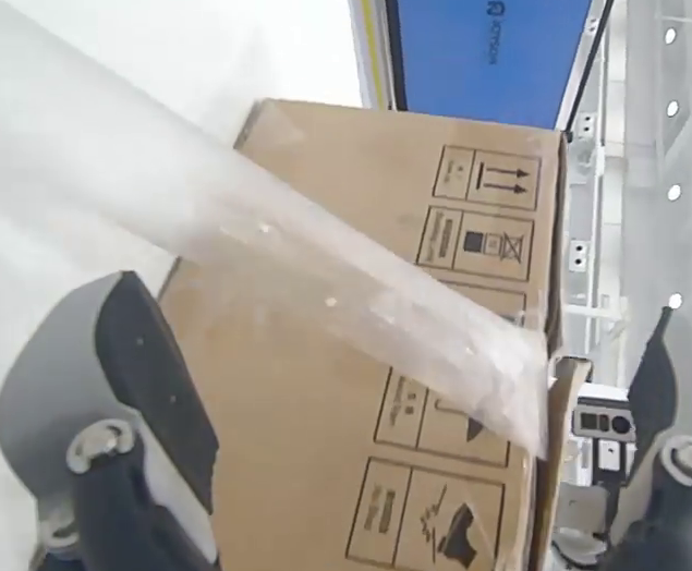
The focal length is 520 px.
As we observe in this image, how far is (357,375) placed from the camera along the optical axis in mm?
198

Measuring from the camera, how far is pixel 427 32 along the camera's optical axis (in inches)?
99.33

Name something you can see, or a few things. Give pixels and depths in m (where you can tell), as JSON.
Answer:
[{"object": "clear strip", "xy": [132, 181]}, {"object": "box", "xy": [480, 194], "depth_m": 0.234}]

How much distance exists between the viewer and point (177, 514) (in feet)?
0.258

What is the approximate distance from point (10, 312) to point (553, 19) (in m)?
2.654

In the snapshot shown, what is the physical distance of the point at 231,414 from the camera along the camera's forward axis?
0.198 meters

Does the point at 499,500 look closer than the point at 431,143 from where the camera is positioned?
Yes

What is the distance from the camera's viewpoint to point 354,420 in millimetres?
189

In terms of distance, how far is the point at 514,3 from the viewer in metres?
2.271

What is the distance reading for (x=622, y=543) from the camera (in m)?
0.069

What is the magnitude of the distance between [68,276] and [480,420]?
6.06 inches

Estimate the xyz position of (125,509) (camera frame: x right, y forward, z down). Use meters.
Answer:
(-0.030, 0.073, 0.031)

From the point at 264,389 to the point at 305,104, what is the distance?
159 millimetres

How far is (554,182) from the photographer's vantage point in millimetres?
234

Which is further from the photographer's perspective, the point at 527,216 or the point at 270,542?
the point at 527,216

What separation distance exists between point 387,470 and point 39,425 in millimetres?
120

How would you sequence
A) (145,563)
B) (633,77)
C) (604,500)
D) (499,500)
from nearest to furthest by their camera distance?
(145,563) → (499,500) → (604,500) → (633,77)

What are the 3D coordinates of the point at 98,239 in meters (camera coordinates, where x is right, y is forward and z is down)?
(-0.092, 0.203, -0.017)
